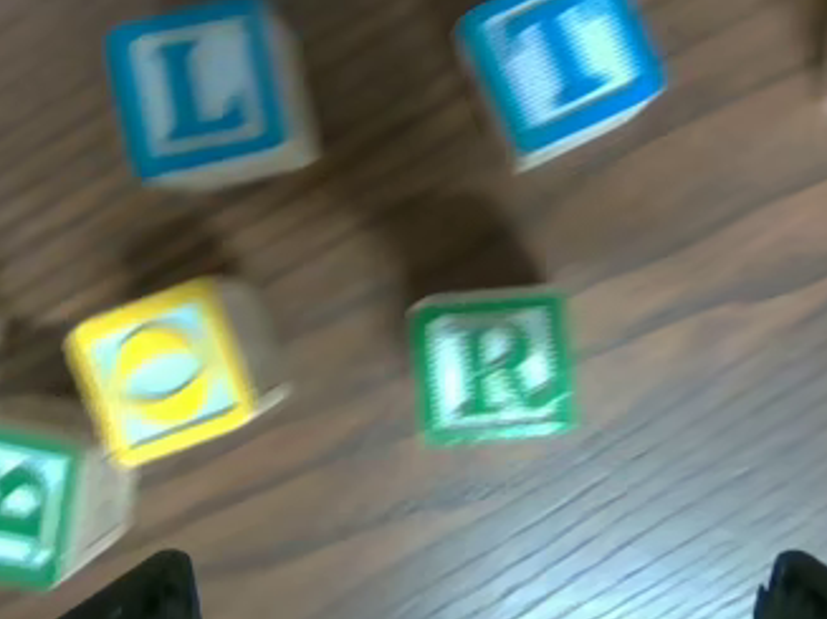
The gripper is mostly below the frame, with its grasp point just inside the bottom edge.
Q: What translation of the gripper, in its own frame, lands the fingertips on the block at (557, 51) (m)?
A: 0.017 m to the right, then 0.048 m up, then 0.090 m forward
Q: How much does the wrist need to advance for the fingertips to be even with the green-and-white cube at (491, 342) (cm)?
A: 6.9 cm
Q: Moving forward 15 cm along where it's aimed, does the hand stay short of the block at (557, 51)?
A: no
